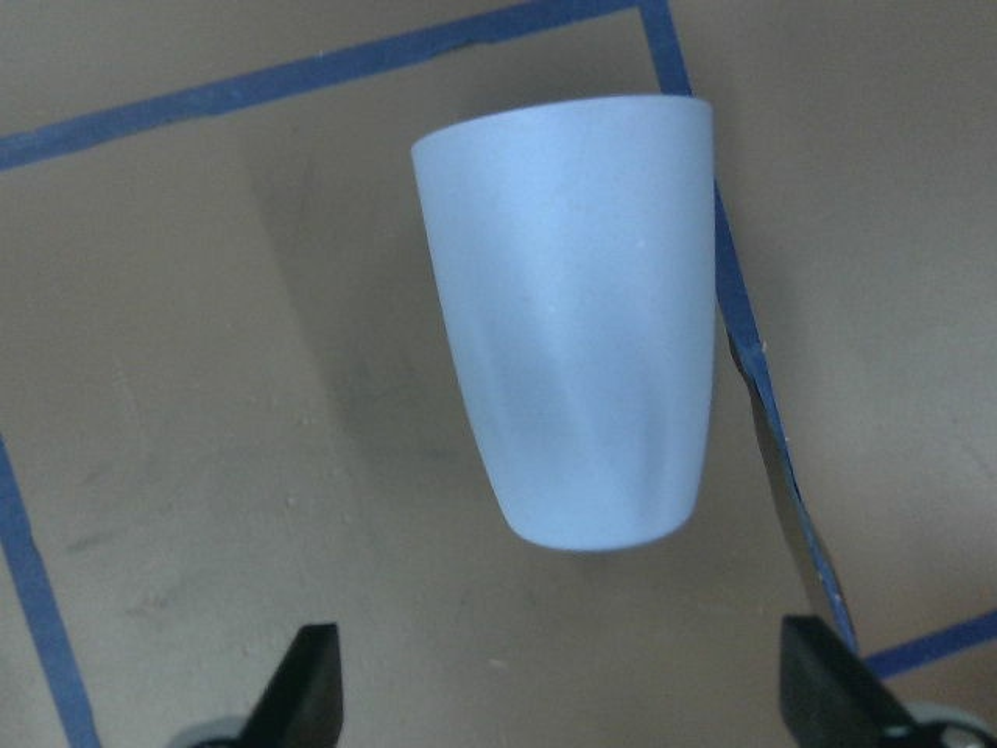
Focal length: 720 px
How far does the TCP still need to travel forward to reach the level of the cup near [569, 312]? Give it in metres.
Answer: About 0.022 meters, forward only.
My fingers vs the cup near [569, 312]: how far apart, left to right? Give it in metres.
Answer: Estimate: 0.004 meters to the right.
